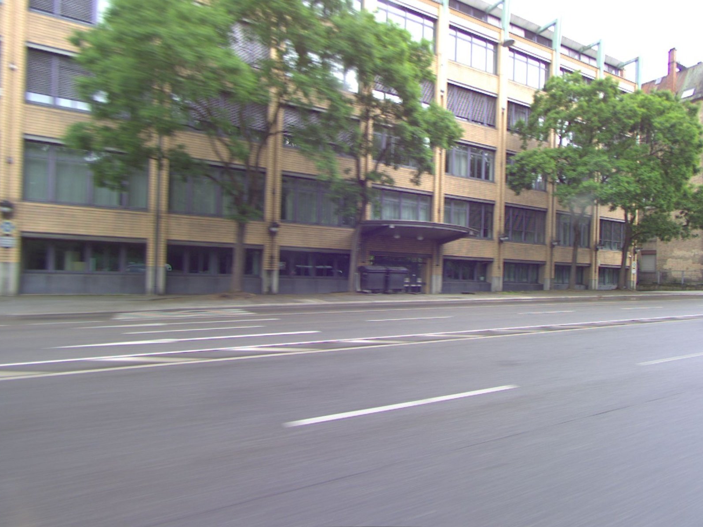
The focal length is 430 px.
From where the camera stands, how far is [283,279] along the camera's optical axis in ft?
85.5

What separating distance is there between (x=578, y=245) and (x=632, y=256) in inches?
316

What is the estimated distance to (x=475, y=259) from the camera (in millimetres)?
33332

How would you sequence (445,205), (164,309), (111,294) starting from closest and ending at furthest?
(164,309), (111,294), (445,205)

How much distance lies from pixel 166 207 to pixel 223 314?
41.0 ft

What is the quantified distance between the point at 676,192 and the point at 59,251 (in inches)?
1609

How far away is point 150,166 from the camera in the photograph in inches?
887

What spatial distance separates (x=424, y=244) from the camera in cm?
3016

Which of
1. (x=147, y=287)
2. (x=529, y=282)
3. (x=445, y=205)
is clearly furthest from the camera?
(x=529, y=282)

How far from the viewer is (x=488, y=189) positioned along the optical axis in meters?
32.7

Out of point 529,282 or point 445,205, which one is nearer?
point 445,205

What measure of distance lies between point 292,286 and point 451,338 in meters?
18.5

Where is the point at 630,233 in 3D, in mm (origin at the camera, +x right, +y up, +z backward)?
(21638, 2260, -32381)

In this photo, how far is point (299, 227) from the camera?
26.1 meters

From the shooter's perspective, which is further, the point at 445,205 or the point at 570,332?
the point at 445,205

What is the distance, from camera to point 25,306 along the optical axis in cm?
1550

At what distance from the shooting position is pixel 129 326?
33.9ft

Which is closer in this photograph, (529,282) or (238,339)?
(238,339)

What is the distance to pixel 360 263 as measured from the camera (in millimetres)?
22815

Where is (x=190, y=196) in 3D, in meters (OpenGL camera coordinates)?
(-8.71, 3.47, -24.05)

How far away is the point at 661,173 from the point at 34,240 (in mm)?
39081

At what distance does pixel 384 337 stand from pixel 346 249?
755 inches

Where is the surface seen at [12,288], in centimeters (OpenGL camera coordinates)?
(-1501, -108, -2020)
